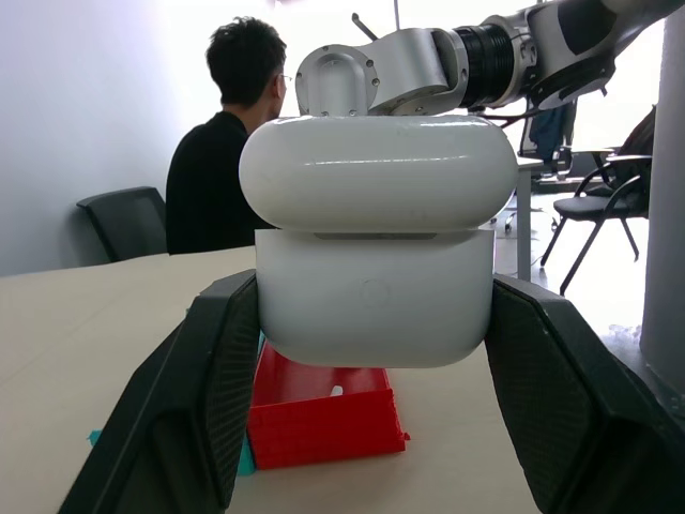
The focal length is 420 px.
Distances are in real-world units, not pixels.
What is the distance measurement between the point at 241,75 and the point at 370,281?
3.214ft

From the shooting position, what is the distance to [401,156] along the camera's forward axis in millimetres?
77

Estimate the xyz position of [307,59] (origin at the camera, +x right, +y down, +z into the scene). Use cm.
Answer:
(-2.3, -13.8, 29.3)

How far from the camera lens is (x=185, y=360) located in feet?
0.21

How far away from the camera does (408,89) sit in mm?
286

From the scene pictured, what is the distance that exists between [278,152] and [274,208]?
0.034ft

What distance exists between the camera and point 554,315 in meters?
0.07

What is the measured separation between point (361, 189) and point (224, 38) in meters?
1.02

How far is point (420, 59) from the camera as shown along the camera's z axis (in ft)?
0.93

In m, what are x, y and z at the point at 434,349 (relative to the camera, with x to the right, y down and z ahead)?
(0.019, 0.019, 0.087)

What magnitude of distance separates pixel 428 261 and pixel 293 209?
28mm

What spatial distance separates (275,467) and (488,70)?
295mm

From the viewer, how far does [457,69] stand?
0.29 m

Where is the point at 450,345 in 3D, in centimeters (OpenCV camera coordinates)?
(2.2, 1.8, 8.6)

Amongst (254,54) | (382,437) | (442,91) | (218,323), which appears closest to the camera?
(218,323)

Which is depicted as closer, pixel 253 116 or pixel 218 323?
pixel 218 323

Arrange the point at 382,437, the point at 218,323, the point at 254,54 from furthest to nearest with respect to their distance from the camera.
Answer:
the point at 254,54 > the point at 382,437 > the point at 218,323

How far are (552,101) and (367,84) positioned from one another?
153 mm

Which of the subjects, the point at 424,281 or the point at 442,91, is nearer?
the point at 424,281

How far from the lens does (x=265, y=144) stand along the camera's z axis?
0.08 metres

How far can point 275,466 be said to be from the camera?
220 millimetres

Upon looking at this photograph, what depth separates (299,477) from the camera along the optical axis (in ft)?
0.70

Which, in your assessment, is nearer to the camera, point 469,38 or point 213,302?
point 213,302
